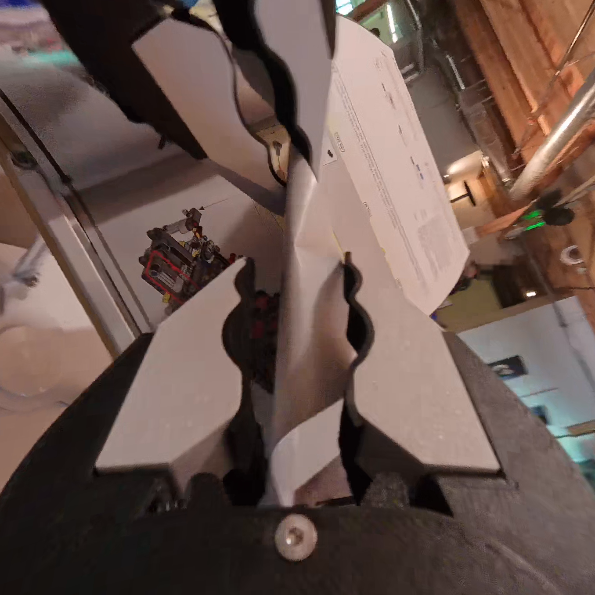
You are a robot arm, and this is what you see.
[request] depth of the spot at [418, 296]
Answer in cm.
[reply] 32.2 centimeters
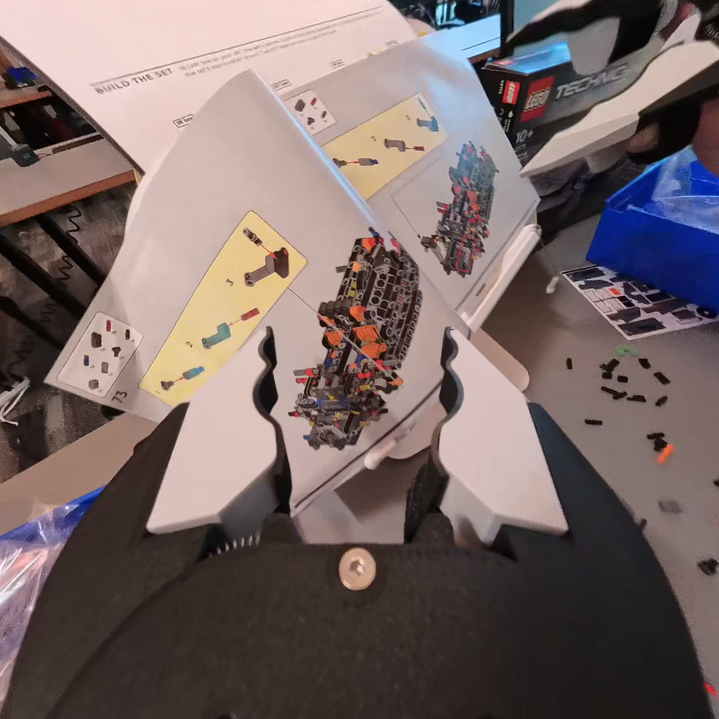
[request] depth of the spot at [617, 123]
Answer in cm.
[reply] 18.5 centimeters
